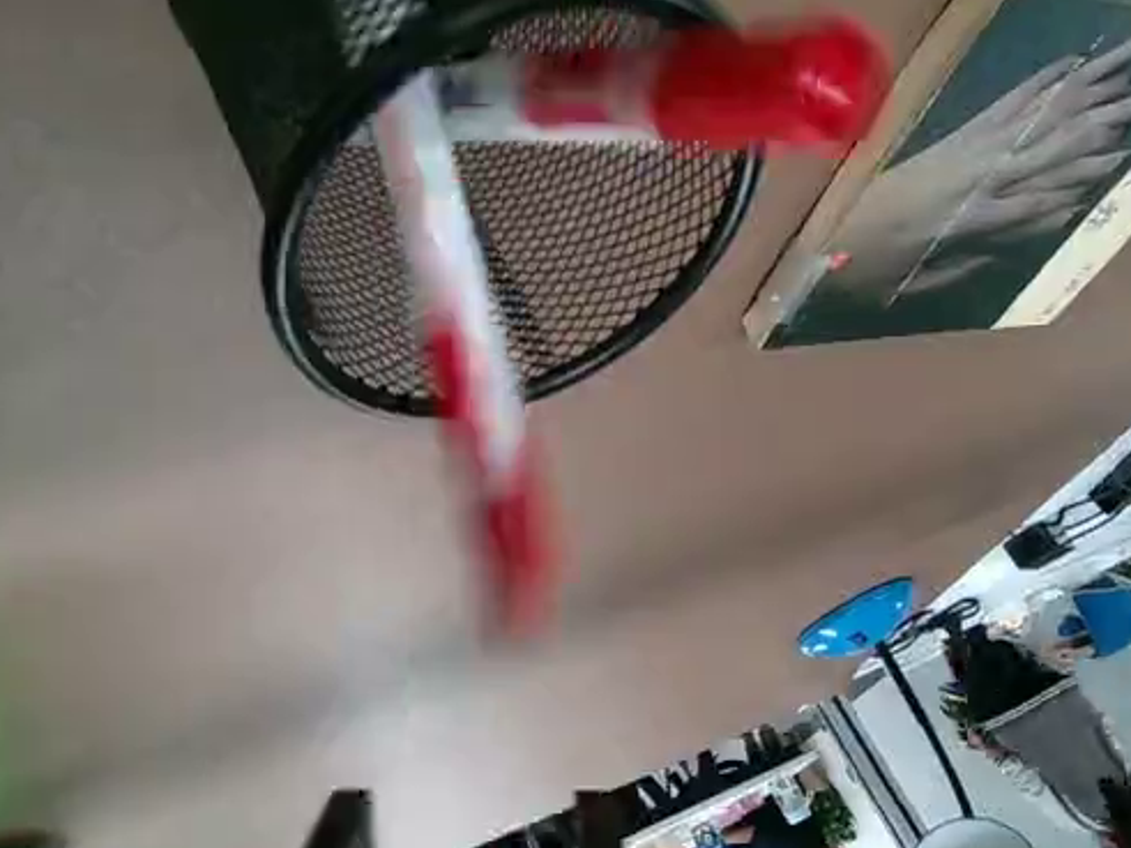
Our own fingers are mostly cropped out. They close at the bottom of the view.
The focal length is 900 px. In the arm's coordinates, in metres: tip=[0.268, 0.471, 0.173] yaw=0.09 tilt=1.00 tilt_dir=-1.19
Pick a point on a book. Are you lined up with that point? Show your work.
Book: pixel (1069, 84)
Spot straight below the gripper: (233, 201)
Error right in the picture ≈ 0.297 m
Error up in the picture ≈ -0.042 m, ignoring height (the point only appears above the landing spot because of the viewpoint)
Picture right, in the arm's axes = (cos(yaw), sin(yaw)) = (cos(0.09), sin(0.09)) = (0.996, 0.090)
Picture up, in the arm's axes = (-sin(yaw), cos(yaw)) = (-0.090, 0.996)
Move = error right * picture right + error up * picture up = 0.297 * (0.996, 0.090) + (-0.042) * (-0.090, 0.996) = (0.300, -0.015) m
New position = tip + move = (0.268, 0.471) + (0.300, -0.015) = (0.568, 0.456) m
Length of the move = sqrt(0.300^2 + (-0.015)^2) = 0.300 m
Lined up (within 0.02 m)? 0.300 >= 0.02, so no
